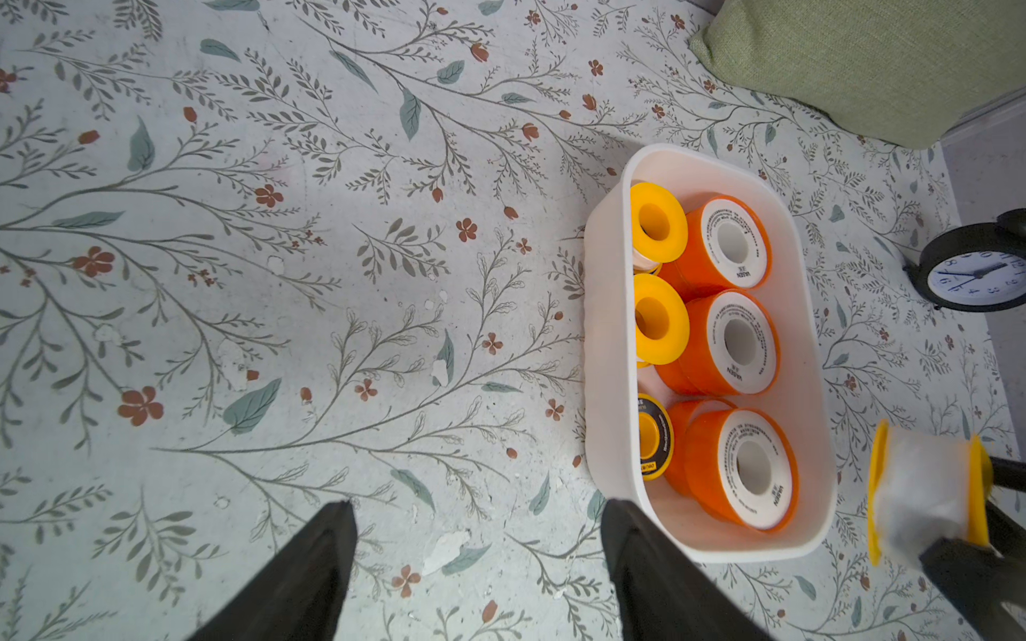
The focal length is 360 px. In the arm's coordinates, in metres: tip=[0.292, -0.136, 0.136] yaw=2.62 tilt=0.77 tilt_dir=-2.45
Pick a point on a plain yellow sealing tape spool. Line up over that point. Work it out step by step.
Plain yellow sealing tape spool: pixel (660, 323)
Spot straight below the gripper: (420, 459)
Error right in the picture ≈ 0.160 m
Error up in the picture ≈ 0.081 m
Picture right, in the arm's axes = (cos(yaw), sin(yaw)) = (cos(2.62), sin(2.62)) = (-0.867, 0.498)
Picture up, in the arm's axes = (-sin(yaw), cos(yaw)) = (-0.498, -0.867)
Move = error right × picture right + error up × picture up = 0.160 × (-0.867, 0.498) + 0.081 × (-0.498, -0.867) = (-0.179, 0.009) m
New position = tip + move = (0.292, -0.136) + (-0.179, 0.009) = (0.113, -0.127) m
Length of the move = √((-0.179)² + 0.009²) = 0.179 m
Lined up to begin with (within 0.02 m)? 0.179 ≥ 0.02, so no
